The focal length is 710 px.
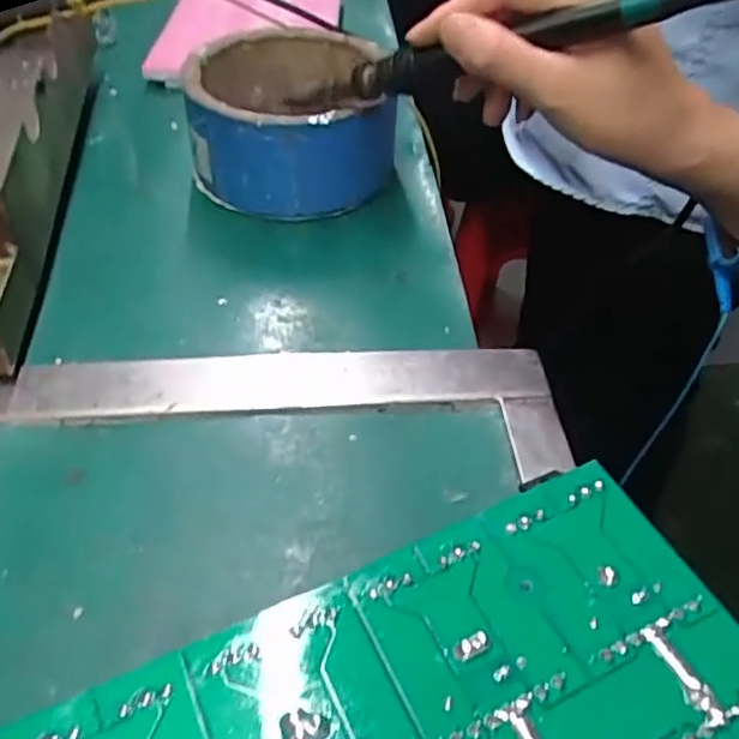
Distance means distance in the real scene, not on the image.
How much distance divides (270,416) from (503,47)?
18.6 centimetres

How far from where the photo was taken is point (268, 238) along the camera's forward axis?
1.326ft

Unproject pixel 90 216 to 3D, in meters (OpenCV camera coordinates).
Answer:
(-0.164, -0.090, 0.419)

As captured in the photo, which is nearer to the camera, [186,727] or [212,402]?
[186,727]

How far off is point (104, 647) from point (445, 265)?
24.7cm

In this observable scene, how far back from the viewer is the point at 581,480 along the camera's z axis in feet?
0.727

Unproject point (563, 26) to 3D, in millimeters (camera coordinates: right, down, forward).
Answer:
(79, -140, 291)

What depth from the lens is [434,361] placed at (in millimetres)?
333

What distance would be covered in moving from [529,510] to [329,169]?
239 millimetres

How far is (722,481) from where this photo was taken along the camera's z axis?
1307 millimetres

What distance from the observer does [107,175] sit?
0.455 meters

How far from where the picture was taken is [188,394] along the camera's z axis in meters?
0.315

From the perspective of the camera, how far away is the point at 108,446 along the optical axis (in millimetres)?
301

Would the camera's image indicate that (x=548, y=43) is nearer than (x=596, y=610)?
No

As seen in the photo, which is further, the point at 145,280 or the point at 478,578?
the point at 145,280

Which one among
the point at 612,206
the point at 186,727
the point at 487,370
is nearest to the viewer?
the point at 186,727

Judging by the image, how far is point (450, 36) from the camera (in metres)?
0.312

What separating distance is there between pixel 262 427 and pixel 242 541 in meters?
0.055

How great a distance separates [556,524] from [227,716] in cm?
10.6

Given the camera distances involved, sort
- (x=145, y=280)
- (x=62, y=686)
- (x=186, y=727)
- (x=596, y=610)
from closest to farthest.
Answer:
(x=186, y=727)
(x=596, y=610)
(x=62, y=686)
(x=145, y=280)

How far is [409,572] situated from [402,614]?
0.042 feet

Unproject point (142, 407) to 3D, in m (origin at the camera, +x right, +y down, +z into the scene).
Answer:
(-0.099, 0.017, 0.311)

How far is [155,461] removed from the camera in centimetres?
29.7
